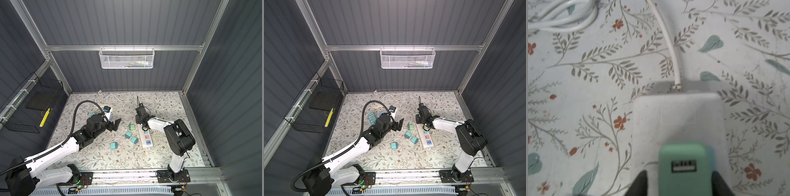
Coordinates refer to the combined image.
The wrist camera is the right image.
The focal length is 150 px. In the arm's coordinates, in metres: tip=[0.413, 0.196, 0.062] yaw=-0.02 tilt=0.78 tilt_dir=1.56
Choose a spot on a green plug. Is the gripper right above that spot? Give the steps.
Green plug: at (684, 194)
Where the gripper would land: (677, 179)
Error right in the image ≈ 0.004 m
Error up in the image ≈ -0.002 m
Image right, in the arm's axes = (cos(yaw), sin(yaw)) = (cos(-0.02), sin(-0.02)) = (1.000, -0.020)
Image up, in the arm's axes = (-sin(yaw), cos(yaw)) = (0.020, 1.000)
Move = error right × image right + error up × image up = 0.004 × (1.000, -0.020) + (-0.002) × (0.020, 1.000) = (0.004, -0.002) m
Target = tip + move = (0.413, 0.196) + (0.004, -0.002) = (0.417, 0.194) m
Length of the move = √(0.004² + (-0.002)²) = 0.004 m
Lined up (within 0.02 m)? 0.004 < 0.02, so yes
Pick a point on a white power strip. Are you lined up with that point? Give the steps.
White power strip: at (676, 115)
Where the gripper would land: (677, 179)
Error right in the image ≈ -0.001 m
Error up in the image ≈ 0.042 m
Image right, in the arm's axes = (cos(yaw), sin(yaw)) = (cos(-0.02), sin(-0.02)) = (1.000, -0.020)
Image up, in the arm's axes = (-sin(yaw), cos(yaw)) = (0.020, 1.000)
Move = error right × image right + error up × image up = -0.001 × (1.000, -0.020) + 0.042 × (0.020, 1.000) = (0.000, 0.042) m
Target = tip + move = (0.413, 0.196) + (0.000, 0.042) = (0.413, 0.238) m
Length of the move = √(0.000² + 0.042²) = 0.042 m
Lined up (within 0.02 m)? 0.042 ≥ 0.02, so no
